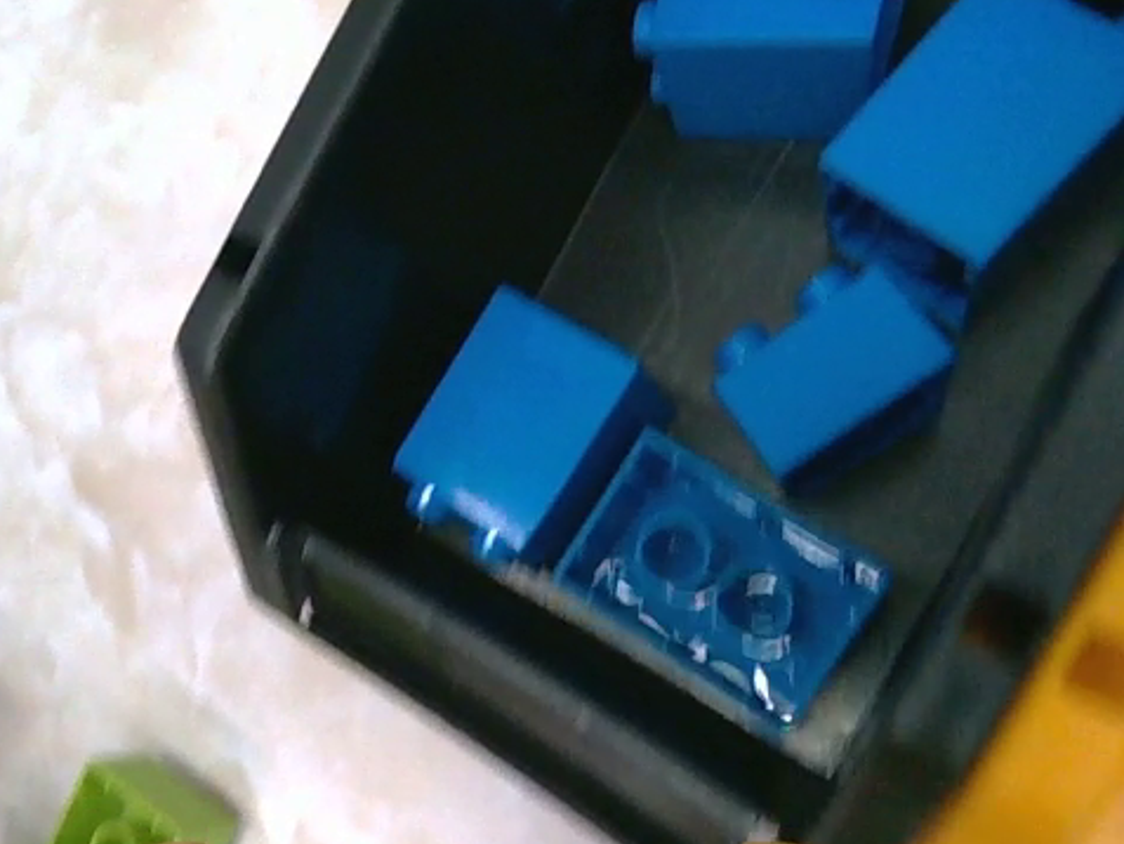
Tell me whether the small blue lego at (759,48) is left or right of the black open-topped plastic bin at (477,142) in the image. right
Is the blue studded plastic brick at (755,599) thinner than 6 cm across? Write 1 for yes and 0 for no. 1
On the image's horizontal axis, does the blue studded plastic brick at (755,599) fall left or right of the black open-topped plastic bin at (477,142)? right
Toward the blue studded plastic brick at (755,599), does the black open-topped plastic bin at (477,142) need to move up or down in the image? down
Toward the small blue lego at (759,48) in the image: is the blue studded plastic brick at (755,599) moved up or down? up
